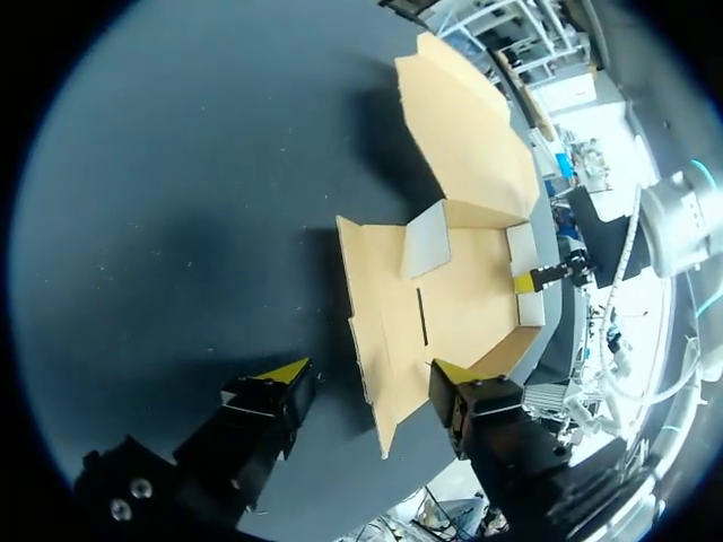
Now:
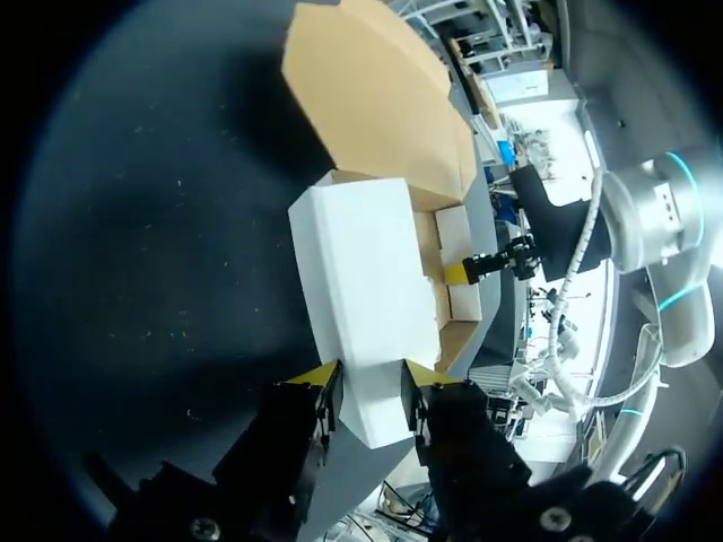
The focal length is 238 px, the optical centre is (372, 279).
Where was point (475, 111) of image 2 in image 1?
[531, 125]
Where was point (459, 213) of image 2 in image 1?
[525, 230]
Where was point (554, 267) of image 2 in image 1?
[603, 275]
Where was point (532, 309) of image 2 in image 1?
[591, 329]
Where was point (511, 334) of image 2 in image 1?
[569, 351]
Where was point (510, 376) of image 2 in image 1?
[564, 396]
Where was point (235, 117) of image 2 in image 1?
[358, 149]
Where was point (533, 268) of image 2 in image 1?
[587, 275]
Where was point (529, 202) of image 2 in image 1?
[582, 220]
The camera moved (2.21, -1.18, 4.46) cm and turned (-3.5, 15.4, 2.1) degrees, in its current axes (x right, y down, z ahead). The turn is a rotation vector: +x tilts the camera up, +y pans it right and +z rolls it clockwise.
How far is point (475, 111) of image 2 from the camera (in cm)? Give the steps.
In image 1: (531, 125)
Lens distortion: too large to triangulate
Depth by eye ~ 95.5 cm
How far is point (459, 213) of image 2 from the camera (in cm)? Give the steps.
In image 1: (525, 230)
Lens distortion: too large to triangulate
Depth by eye ~ 25.7 cm
